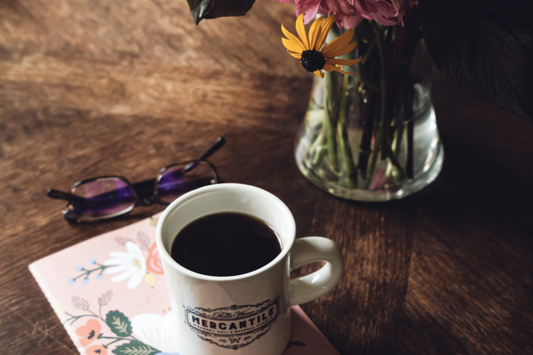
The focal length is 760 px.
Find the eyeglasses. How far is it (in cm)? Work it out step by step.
Pixel: (135, 194)
Opposite edges: (63, 210), (215, 169)
Size in the image = sqrt((215 - 63)^2 + (210 - 169)^2) = 157 px
Actual size: about 13.1 cm
Depth = focal length * actual size / size in the image = 760 * 13.1 / 157 = 63.4 cm
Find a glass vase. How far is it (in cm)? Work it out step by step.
Pixel: (373, 121)
Opposite edges: (353, 199), (399, 25)
Size in the image = sqrt((399 - 353)^2 + (199 - 25)^2) = 180 px
Actual size: about 13.9 cm
Depth = focal length * actual size / size in the image = 760 * 13.9 / 180 = 58.7 cm
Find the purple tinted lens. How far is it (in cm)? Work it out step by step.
Pixel: (102, 198)
Opposite edges: (71, 202), (133, 194)
Size in the image = sqrt((133 - 71)^2 + (202 - 194)^2) = 63 px
Actual size: about 5.2 cm
Depth = focal length * actual size / size in the image = 760 * 5.2 / 63 = 62.7 cm
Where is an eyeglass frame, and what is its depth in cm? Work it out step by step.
Pixel: (132, 186)
Opposite edges: (63, 208), (224, 143)
Size in the image = sqrt((224 - 63)^2 + (208 - 143)^2) = 174 px
Actual size: about 14.3 cm
Depth = focal length * actual size / size in the image = 760 * 14.3 / 174 = 62.5 cm
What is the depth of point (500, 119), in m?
0.69
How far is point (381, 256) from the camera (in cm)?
58.2
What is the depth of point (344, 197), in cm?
61.5
